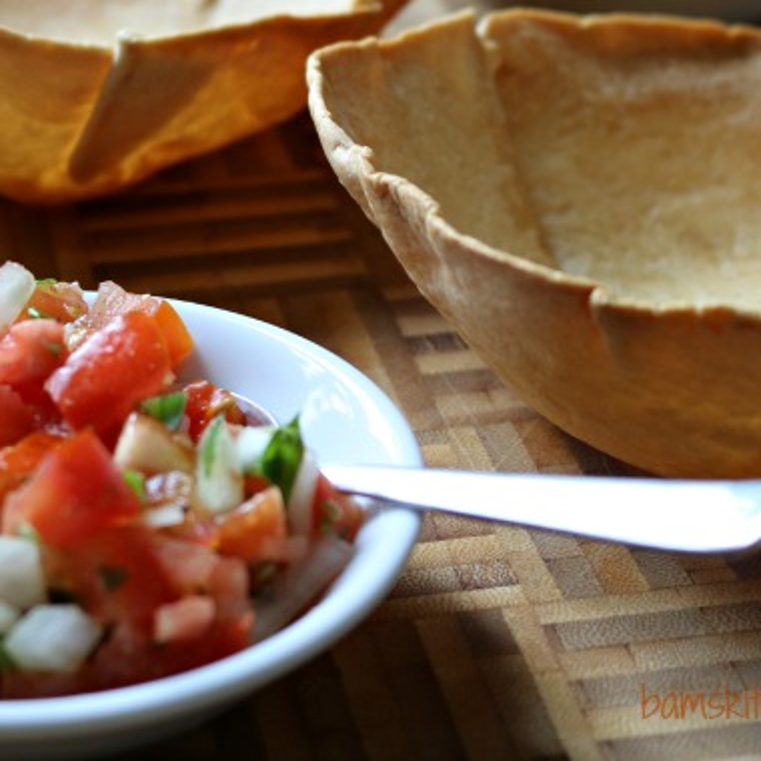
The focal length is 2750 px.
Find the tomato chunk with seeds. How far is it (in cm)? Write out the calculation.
Pixel: (111, 375)
Endpoints: (67, 421), (155, 321)
Size in pixels = √((155 − 67)² + (421 − 321)²) = 133 px
Physical size ≈ 1.9 cm
Distance = focal length × physical size / size in pixels = 2750 × 1.9 / 133 = 39.3 cm
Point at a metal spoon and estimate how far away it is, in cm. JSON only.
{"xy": [583, 503], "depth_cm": 38.5}
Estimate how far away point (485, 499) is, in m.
0.39
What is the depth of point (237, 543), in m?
0.38
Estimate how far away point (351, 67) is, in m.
0.48
